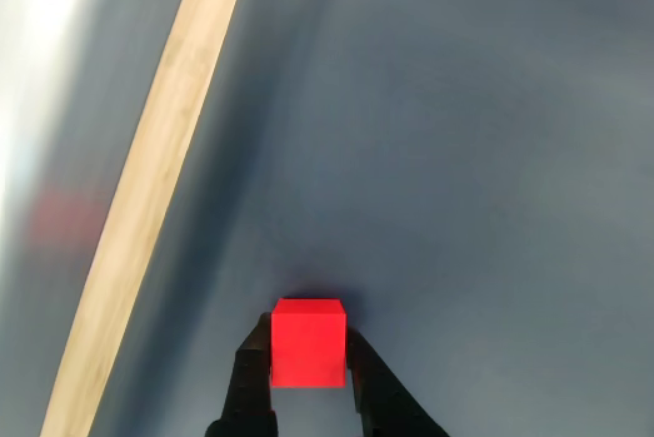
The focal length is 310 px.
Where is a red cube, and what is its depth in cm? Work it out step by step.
Position in the image: (309, 327)
Edges: (271, 343), (345, 343)
Apparent span = 345 - 271 = 74 px
Physical span: about 3.0 cm
Depth = focal length * physical span / apparent span = 310 * 3.0 / 74 = 12.6 cm
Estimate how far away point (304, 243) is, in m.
0.153
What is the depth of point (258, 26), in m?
0.145
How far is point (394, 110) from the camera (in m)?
0.142
